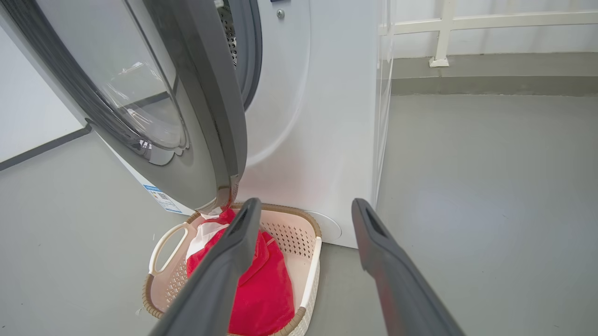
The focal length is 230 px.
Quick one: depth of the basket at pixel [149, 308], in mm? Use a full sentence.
The estimated depth of the basket at pixel [149, 308] from the camera is 355 millimeters.
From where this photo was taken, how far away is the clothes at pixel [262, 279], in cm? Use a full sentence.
From where the picture was taken, the clothes at pixel [262, 279] is about 39.0 centimeters away.
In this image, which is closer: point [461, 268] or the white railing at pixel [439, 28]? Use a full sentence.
In the comparison between point [461, 268] and the white railing at pixel [439, 28], the closer to the camera is point [461, 268].
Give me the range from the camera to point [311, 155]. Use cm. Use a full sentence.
Point [311, 155] appears at a camera distance of 33.2 centimeters.
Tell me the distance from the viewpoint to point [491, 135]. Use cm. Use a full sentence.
In this image, the depth of point [491, 135] is roughly 68.3 centimeters.
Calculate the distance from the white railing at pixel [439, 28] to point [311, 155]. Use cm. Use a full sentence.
The white railing at pixel [439, 28] and point [311, 155] sit about 92.4 centimeters from each other.
